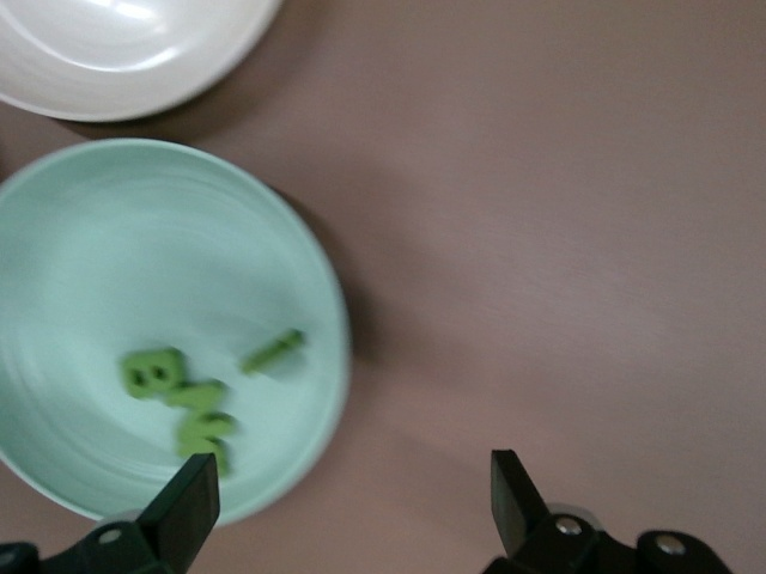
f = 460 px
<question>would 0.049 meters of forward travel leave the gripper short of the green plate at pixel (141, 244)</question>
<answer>Yep</answer>
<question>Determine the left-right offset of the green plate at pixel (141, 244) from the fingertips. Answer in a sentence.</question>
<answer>The horizontal offset in the image from the tool tip to the green plate at pixel (141, 244) is 0.116 meters left.</answer>
